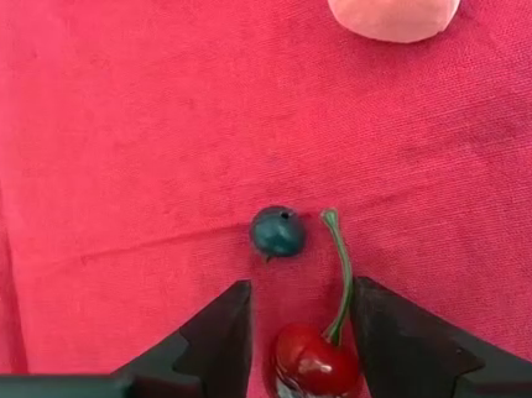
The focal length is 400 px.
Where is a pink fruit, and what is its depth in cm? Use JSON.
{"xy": [391, 20], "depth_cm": 9.2}
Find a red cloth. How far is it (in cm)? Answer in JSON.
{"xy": [163, 115], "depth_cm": 12.3}
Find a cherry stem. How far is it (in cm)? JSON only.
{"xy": [330, 334], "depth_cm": 10.5}
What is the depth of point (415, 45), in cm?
10.2
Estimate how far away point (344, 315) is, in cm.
10.8
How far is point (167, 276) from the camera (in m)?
0.12
